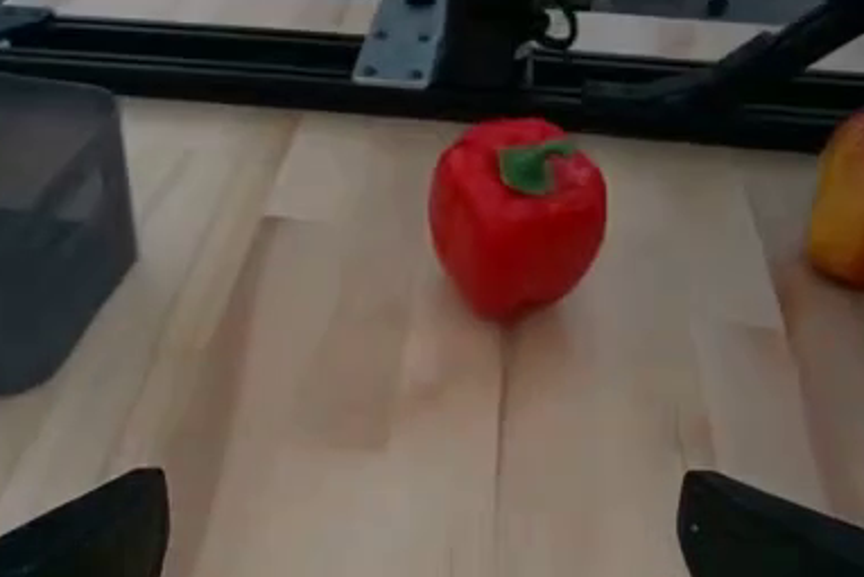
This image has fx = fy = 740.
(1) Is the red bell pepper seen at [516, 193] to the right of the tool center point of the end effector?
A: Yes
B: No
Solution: A
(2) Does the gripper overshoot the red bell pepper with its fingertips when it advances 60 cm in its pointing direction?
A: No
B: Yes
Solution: B
